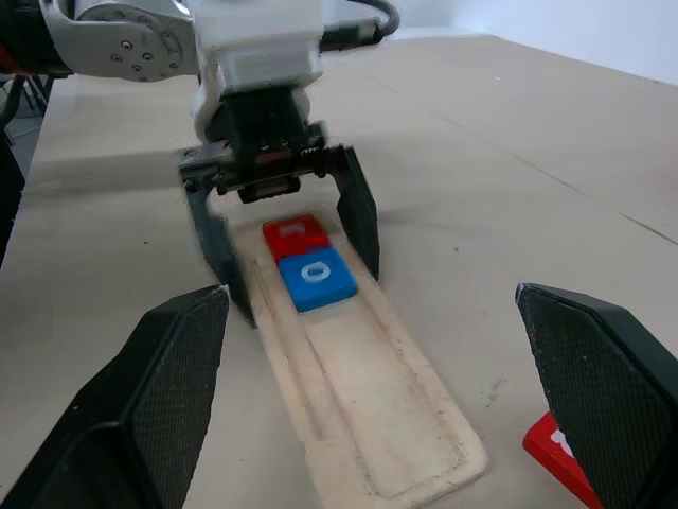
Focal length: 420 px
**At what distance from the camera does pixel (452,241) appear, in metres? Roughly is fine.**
0.25

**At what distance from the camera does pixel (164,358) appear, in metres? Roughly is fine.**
0.07

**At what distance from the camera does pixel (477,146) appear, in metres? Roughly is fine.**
0.36

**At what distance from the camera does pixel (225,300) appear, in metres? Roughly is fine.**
0.10

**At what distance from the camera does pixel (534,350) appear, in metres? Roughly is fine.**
0.09

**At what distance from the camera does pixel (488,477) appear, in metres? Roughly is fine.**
0.14

